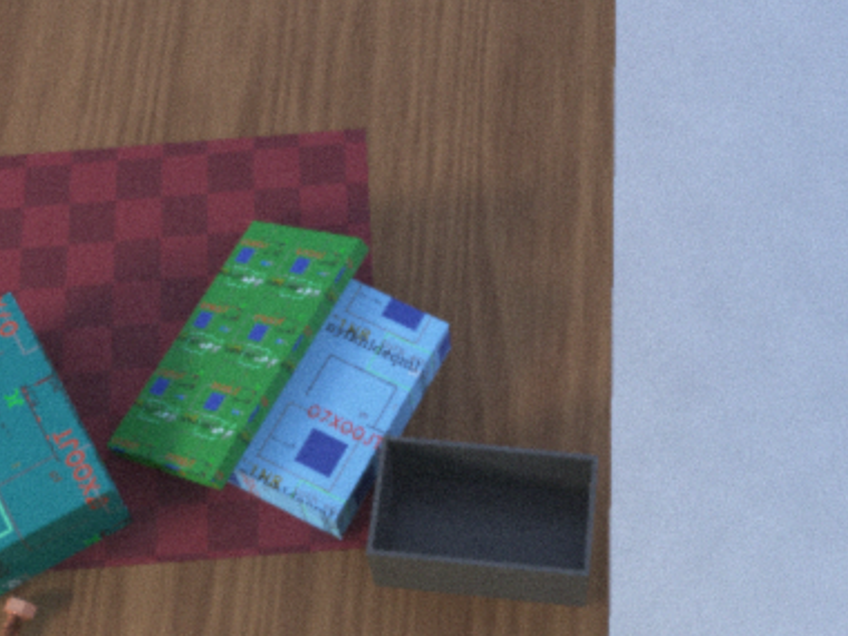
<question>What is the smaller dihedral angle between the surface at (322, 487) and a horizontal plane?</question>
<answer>0 degrees</answer>
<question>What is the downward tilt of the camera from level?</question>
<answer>65 degrees</answer>
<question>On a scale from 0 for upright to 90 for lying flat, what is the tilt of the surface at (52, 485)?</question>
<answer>90 degrees</answer>
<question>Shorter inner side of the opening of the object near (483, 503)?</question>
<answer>6.5 centimeters</answer>
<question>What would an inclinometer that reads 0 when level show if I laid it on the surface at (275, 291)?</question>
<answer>30 degrees</answer>
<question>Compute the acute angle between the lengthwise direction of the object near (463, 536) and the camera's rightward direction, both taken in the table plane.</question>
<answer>7 degrees</answer>
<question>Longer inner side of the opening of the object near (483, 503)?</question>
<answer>11.8 centimeters</answer>
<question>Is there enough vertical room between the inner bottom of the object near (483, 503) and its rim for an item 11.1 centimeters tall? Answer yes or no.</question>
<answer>no</answer>
